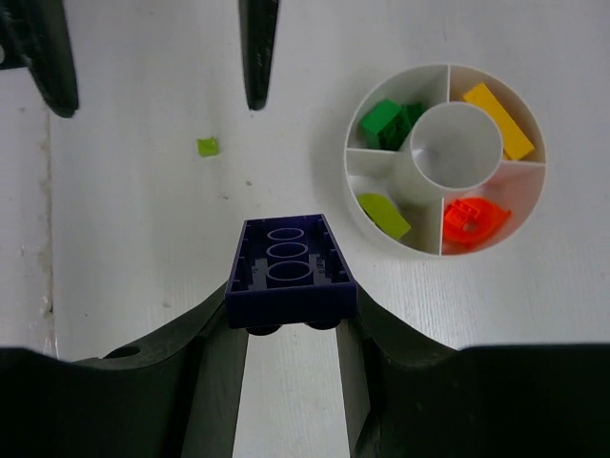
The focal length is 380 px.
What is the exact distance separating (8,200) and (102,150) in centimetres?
11.0

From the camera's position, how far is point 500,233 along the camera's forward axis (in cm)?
28.6

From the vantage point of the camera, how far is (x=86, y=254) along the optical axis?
1.234 feet

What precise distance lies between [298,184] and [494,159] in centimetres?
18.2

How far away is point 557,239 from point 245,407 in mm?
338

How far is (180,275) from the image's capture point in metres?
0.370

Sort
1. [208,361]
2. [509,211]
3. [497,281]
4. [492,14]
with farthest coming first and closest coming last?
[492,14], [497,281], [509,211], [208,361]

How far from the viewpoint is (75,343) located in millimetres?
367

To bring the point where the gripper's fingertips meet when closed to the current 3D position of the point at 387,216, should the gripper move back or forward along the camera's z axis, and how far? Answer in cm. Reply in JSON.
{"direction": "forward", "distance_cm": 15.8}

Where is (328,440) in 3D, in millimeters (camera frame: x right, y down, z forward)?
(20, 193, 347)

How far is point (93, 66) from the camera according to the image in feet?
1.310

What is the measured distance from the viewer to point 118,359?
0.068 m

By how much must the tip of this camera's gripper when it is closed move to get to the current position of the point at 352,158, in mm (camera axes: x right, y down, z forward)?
(41, -77, 148)

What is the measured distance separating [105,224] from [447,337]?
0.354 metres

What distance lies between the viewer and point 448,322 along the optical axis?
1.162 ft

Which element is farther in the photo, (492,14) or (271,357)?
(492,14)

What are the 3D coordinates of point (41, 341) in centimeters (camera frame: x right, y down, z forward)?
(-26.2, 10.8, 36.7)

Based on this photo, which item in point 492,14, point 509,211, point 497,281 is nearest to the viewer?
point 509,211

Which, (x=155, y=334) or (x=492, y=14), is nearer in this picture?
(x=155, y=334)

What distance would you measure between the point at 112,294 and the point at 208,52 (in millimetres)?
267

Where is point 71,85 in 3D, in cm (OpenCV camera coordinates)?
(-6.8, -4.2, 10.7)

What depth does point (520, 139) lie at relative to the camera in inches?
10.95

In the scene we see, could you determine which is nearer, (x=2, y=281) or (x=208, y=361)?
(x=208, y=361)

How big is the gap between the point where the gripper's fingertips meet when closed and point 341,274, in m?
0.048

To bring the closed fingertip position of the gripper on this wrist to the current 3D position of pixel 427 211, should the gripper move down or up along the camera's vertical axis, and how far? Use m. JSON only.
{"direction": "up", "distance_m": 0.036}

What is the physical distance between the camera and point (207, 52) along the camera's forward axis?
0.395 m

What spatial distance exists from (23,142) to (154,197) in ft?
0.516
